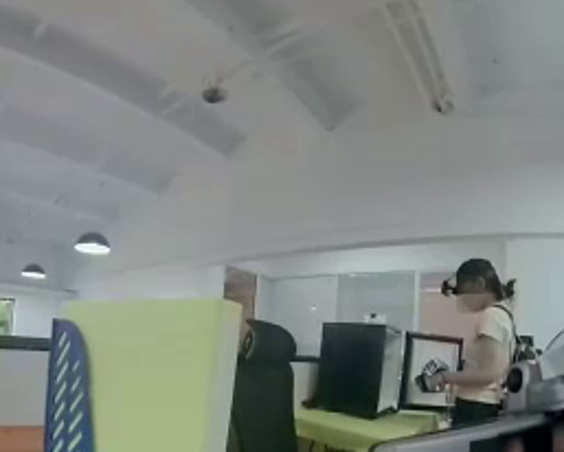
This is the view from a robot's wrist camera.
Which one's further back, the folder @ (159, 407) or the surface at (132, 47)?
Farther: the surface at (132, 47)
How far away does the surface at (218, 242) sit from the point where this was shot? No need to be exact.
The depth is 4.3 metres.
camera to the surface at (271, 417) distance pls
No need to be exact.
Roughly 1.1 metres.
What's the camera's distance to the surface at (363, 345)? No need to be exact.
I'd say 1.7 metres.
From where this photo was taken, how far away is the surface at (301, 86)? No need to be exact.
3.4 metres from the camera.
dist the surface at (301, 86) to the folder @ (159, 407)? No need to be exact.
3.6 metres or so.
